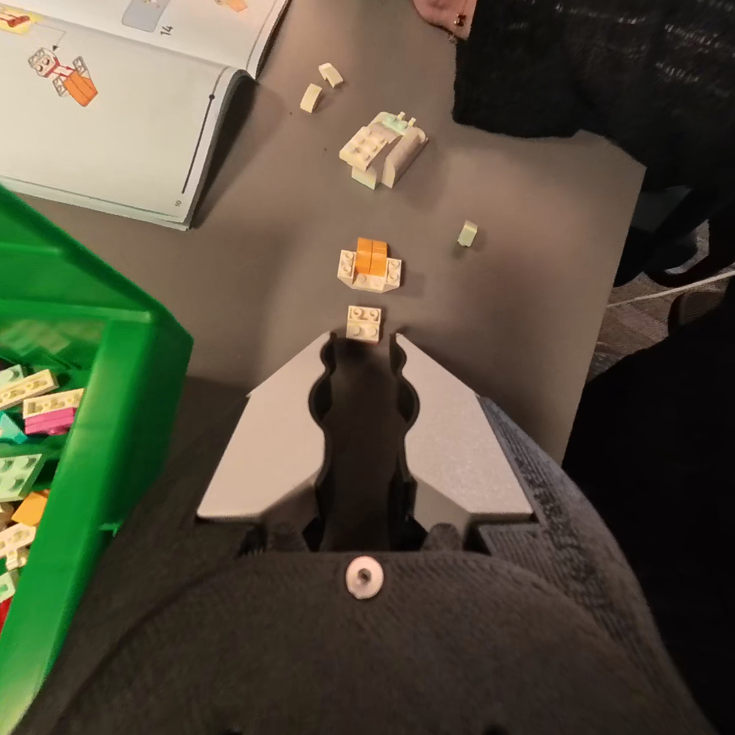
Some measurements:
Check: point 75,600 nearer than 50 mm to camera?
no

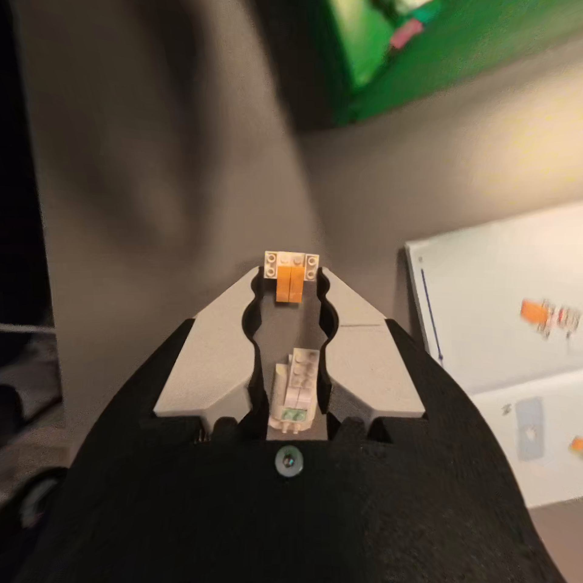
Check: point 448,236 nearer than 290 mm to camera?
yes

